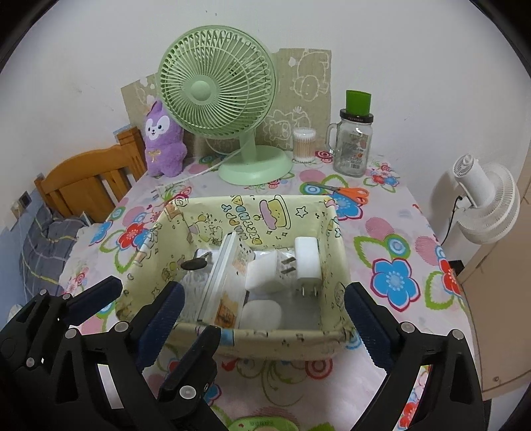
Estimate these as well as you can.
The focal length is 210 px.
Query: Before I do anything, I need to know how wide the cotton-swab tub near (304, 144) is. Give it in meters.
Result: 0.05
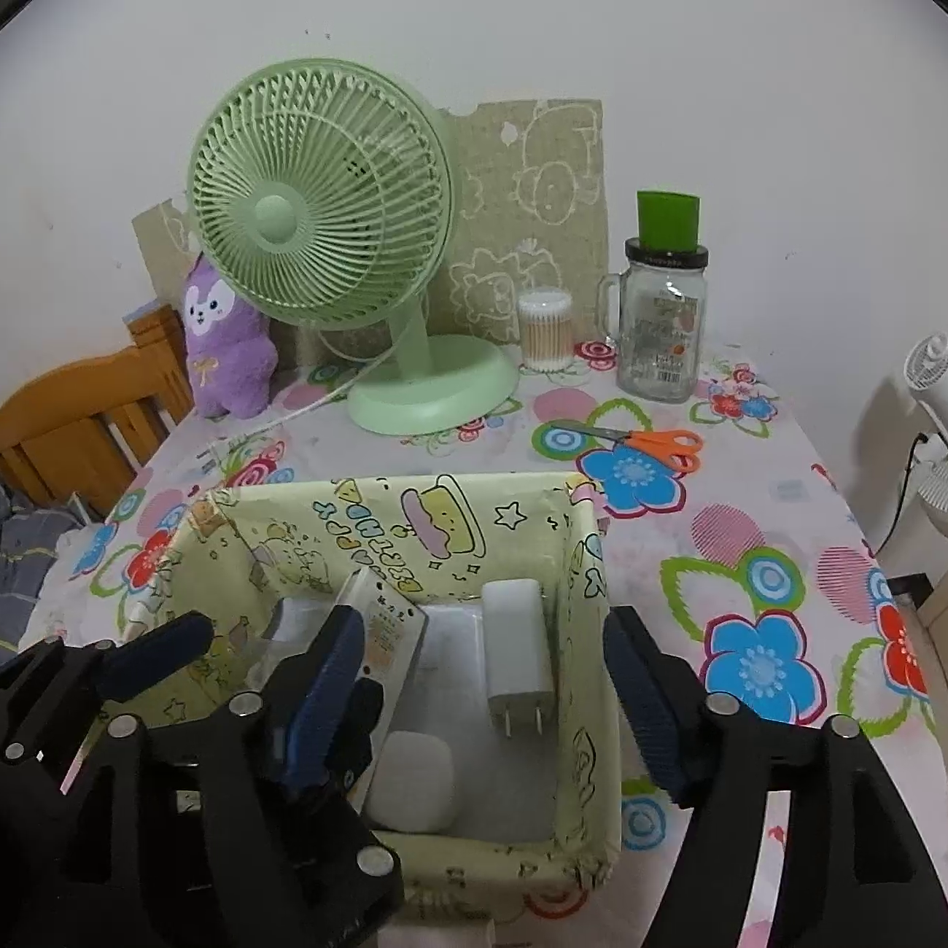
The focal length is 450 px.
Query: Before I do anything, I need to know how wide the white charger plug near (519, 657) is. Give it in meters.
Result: 0.03
